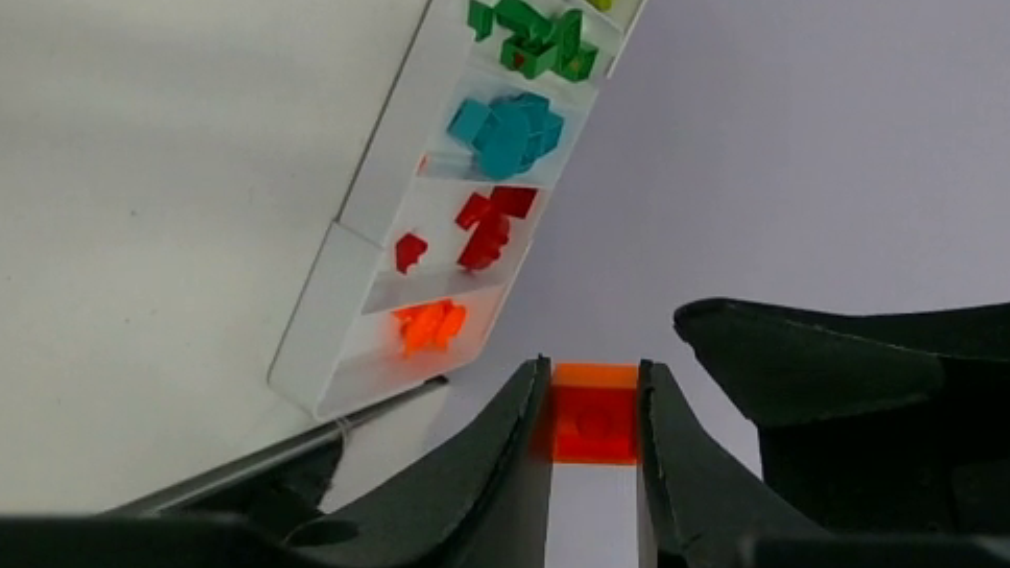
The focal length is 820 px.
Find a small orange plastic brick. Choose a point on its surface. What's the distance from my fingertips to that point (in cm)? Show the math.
Where the fingertips would meet: pixel (592, 365), depth ≈ 14.9 cm
Small orange plastic brick: pixel (593, 393), depth ≈ 13.5 cm
Ahead = object depth - fingertip depth = 13.5 - 14.9 = -1.4 cm
Right of the fingertips ≈ 0.1 cm
Down from the fingertips ≈ 0.3 cm
Straight-line distance = sqrt(ahead^2 + right^2 + down^2) = sqrt((-1.4)^2 + 0.1^2 + 0.3^2) = 1.4 cm
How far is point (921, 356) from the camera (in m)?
0.195
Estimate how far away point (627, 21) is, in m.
0.744
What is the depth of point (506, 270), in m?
0.784
